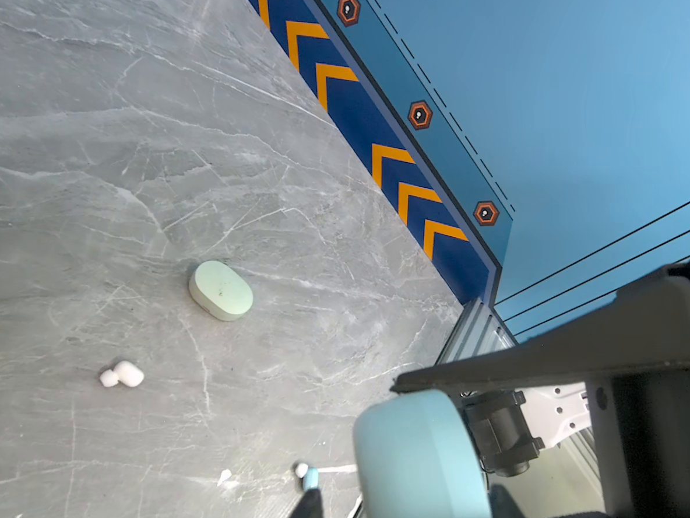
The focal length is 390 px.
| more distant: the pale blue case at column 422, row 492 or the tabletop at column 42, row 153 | the tabletop |
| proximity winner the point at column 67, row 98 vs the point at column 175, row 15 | the point at column 67, row 98 |
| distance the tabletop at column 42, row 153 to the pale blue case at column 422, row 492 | 0.438 m |
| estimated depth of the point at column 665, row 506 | 0.094 m |
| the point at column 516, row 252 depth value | 0.670 m |
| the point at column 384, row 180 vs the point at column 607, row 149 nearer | the point at column 607, row 149 |
